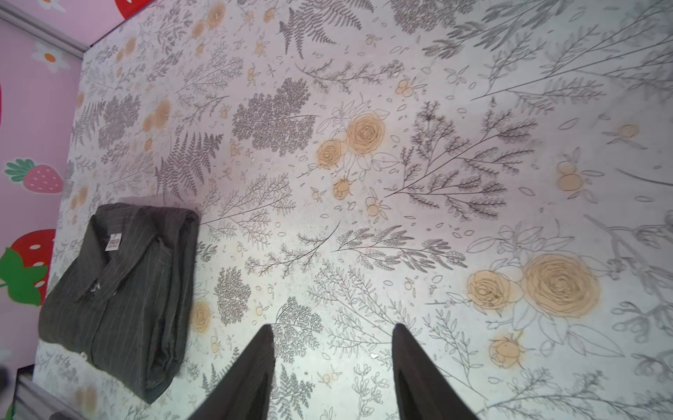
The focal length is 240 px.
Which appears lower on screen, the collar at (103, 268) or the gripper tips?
The gripper tips
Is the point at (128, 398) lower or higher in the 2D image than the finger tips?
Lower
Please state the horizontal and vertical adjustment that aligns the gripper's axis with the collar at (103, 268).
Left 312 mm / down 133 mm
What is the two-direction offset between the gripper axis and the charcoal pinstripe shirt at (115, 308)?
Left 283 mm / down 166 mm
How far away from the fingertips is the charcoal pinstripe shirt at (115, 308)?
~365 mm
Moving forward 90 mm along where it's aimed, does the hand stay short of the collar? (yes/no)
Yes
